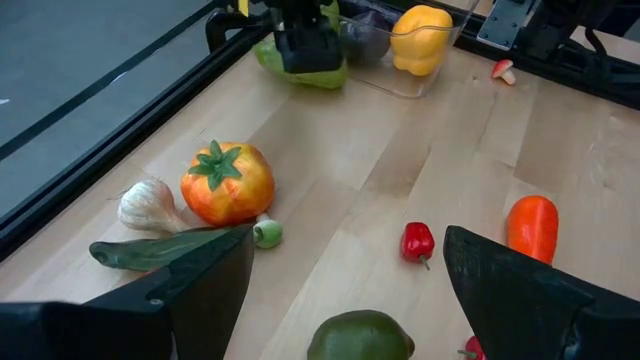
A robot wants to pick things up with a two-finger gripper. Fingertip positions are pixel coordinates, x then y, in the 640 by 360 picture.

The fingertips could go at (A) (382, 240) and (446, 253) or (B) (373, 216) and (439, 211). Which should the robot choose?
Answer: A

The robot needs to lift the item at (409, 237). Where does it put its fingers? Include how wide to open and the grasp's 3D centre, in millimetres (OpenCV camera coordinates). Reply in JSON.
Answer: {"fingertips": [[388, 244], [439, 247]], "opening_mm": 48, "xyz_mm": [85, 58, 304]}

